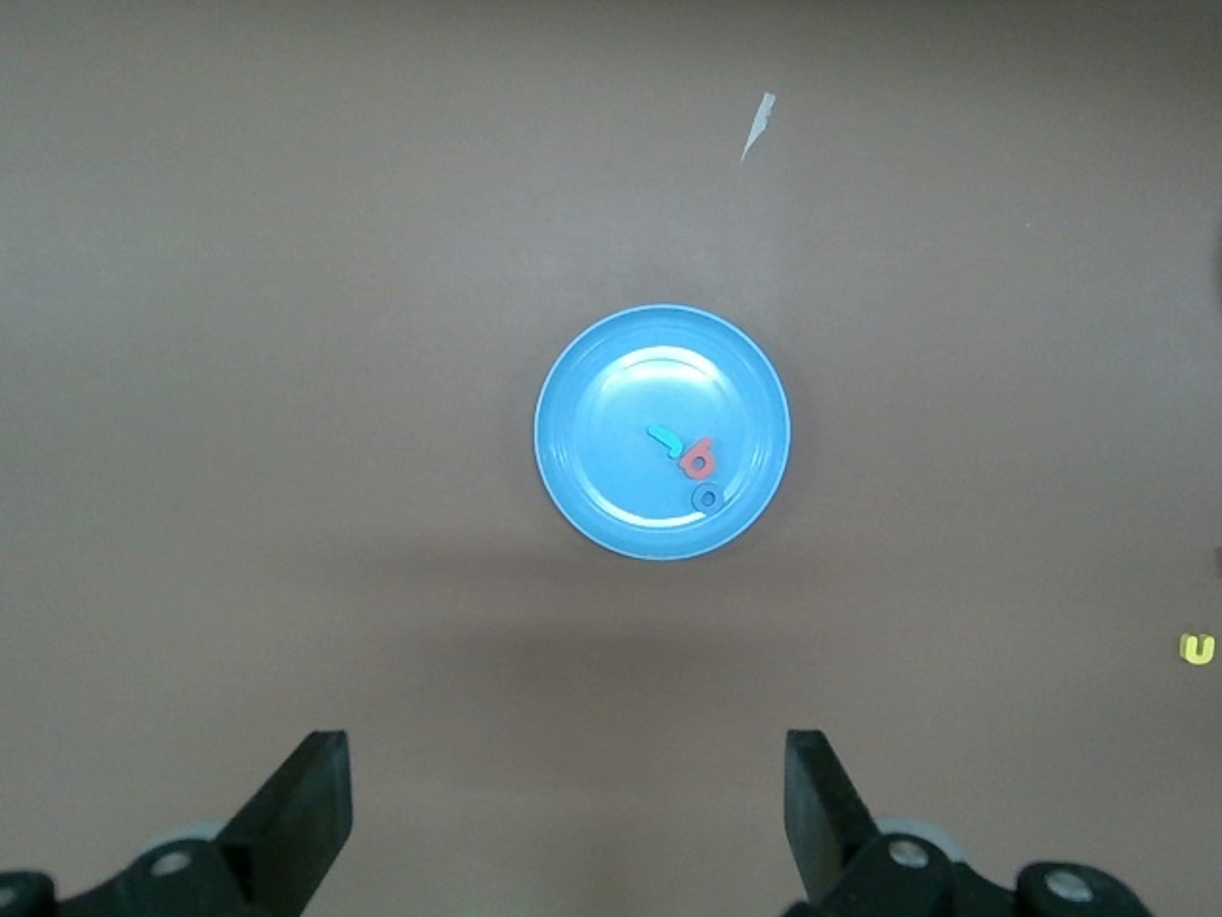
* **estimated width of the blue plate (metres):** 0.197
